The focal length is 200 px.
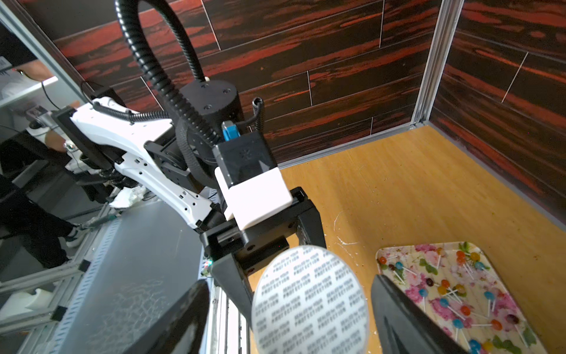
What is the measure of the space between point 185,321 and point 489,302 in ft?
1.76

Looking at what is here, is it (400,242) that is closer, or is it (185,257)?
(400,242)

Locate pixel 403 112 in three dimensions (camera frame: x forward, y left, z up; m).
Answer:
(0.774, -0.457, 0.230)

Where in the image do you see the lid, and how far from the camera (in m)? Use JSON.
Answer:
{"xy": [309, 300], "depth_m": 0.090}

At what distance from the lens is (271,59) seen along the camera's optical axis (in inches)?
22.38

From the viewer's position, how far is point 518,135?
0.48 m

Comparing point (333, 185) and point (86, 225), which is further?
point (86, 225)

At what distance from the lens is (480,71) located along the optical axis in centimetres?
53.4

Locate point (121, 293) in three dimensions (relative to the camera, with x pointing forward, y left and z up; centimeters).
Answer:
(54.4, 45.5, -30.3)

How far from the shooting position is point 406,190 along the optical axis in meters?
0.57

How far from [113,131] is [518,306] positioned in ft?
2.42

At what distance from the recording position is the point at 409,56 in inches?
25.06

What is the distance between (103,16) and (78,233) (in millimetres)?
711

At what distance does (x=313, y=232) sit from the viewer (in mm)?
173

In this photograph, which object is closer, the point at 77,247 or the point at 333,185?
the point at 333,185

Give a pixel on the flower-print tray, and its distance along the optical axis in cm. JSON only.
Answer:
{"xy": [398, 249], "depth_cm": 46.3}

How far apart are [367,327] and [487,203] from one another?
619 mm

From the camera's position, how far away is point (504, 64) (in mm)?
475

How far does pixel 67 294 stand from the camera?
0.58m
